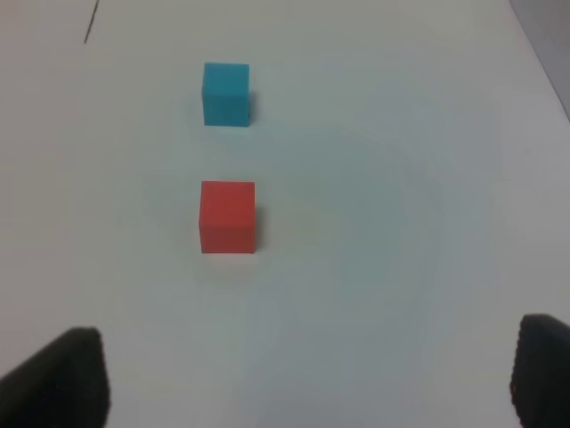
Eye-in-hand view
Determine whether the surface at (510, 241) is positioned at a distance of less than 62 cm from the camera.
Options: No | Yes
Yes

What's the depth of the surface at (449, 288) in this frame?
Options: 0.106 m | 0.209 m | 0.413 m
0.413 m

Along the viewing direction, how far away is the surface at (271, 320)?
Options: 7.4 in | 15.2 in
15.2 in

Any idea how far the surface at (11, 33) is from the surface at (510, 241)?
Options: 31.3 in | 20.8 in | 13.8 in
20.8 in

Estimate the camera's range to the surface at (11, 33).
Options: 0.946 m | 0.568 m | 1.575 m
0.568 m

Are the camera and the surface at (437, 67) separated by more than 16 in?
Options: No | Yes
Yes

